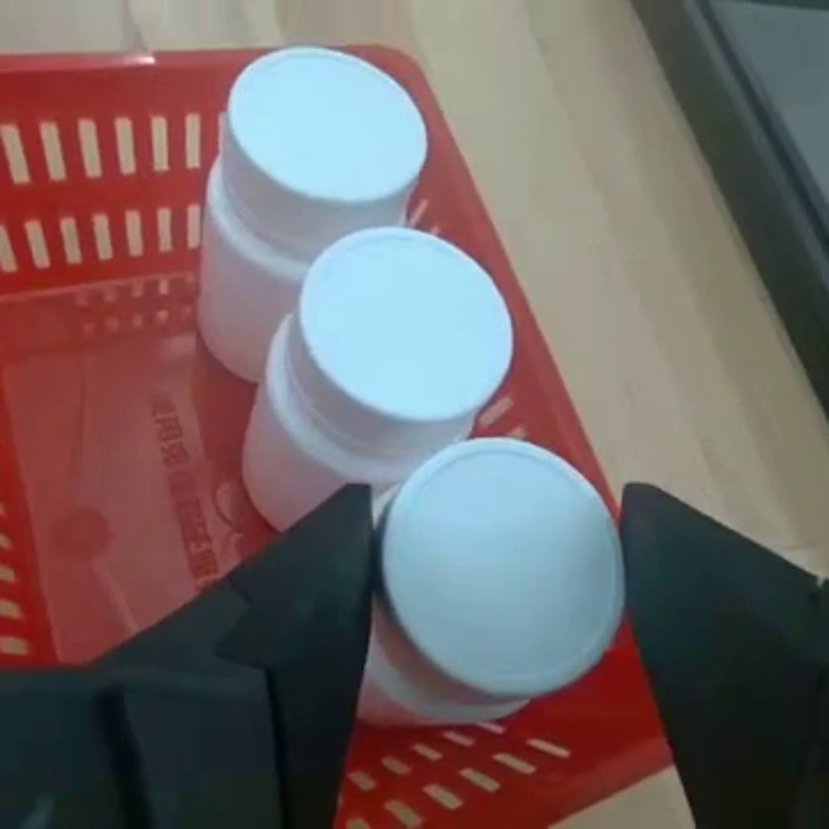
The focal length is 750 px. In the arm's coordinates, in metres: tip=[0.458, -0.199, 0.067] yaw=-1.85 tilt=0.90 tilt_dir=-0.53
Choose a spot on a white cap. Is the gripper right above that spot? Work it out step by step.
White cap: pixel (503, 560)
Going straight down, the gripper lands at: (490, 540)
Offset right in the image ≈ -0.003 m
Offset up in the image ≈ -0.007 m
Image right, in the arm's axes = (cos(yaw), sin(yaw)) = (cos(-1.85), sin(-1.85)) = (-0.276, -0.961)
Image up, in the arm's axes = (-sin(yaw), cos(yaw)) = (0.961, -0.276)
Move = offset right × image right + offset up × image up = -0.003 × (-0.276, -0.961) + (-0.007) × (0.961, -0.276) = (-0.006, 0.005) m
Target = tip + move = (0.458, -0.199) + (-0.006, 0.005) = (0.452, -0.194) m
Length of the move = √((-0.006)² + 0.005²) = 0.008 m
Lined up (within 0.02 m)? 0.008 < 0.02, so yes
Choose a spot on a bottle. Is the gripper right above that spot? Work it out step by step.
Bottle: pixel (390, 346)
Going straight down, the gripper lands at: (490, 540)
Offset right in the image ≈ -0.017 m
Offset up in the image ≈ 0.030 m
Image right, in the arm's axes = (cos(yaw), sin(yaw)) = (cos(-1.85), sin(-1.85)) = (-0.276, -0.961)
Image up, in the arm's axes = (-sin(yaw), cos(yaw)) = (0.961, -0.276)
Move = offset right × image right + offset up × image up = -0.017 × (-0.276, -0.961) + 0.030 × (0.961, -0.276) = (0.034, 0.008) m
Target = tip + move = (0.458, -0.199) + (0.034, 0.008) = (0.492, -0.191) m
Length of the move = √(0.034² + 0.008²) = 0.035 m
Lined up (within 0.02 m)? 0.035 ≥ 0.02, so no
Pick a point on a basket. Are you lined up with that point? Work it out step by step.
Basket: pixel (42, 406)
Going straight down, the gripper lands at: (490, 540)
Offset right in the image ≈ -0.079 m
Offset up in the image ≈ 0.045 m
Image right, in the arm's axes = (cos(yaw), sin(yaw)) = (cos(-1.85), sin(-1.85)) = (-0.276, -0.961)
Image up, in the arm's axes = (-sin(yaw), cos(yaw)) = (0.961, -0.276)
Move = offset right × image right + offset up × image up = -0.079 × (-0.276, -0.961) + 0.045 × (0.961, -0.276) = (0.065, 0.063) m
Target = tip + move = (0.458, -0.199) + (0.065, 0.063) = (0.523, -0.136) m
Length of the move = √(0.065² + 0.063²) = 0.091 m
Lined up (within 0.02 m)? 0.091 ≥ 0.02, so no
